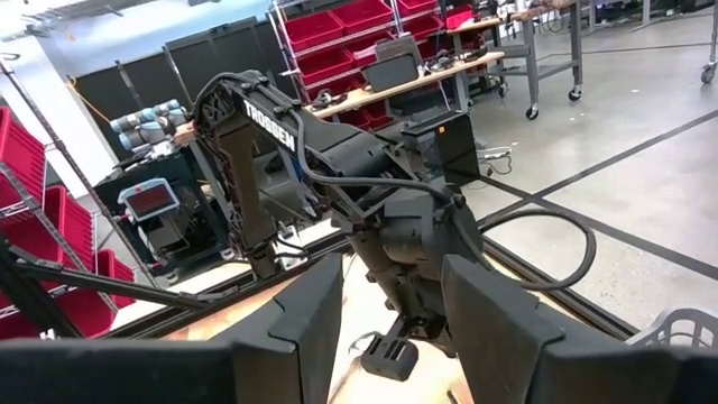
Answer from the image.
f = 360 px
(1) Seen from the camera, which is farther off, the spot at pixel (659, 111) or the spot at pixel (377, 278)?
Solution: The spot at pixel (659, 111)
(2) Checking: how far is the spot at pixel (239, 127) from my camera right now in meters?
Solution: 0.5 m
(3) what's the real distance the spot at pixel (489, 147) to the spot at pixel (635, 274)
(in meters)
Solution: 1.9 m
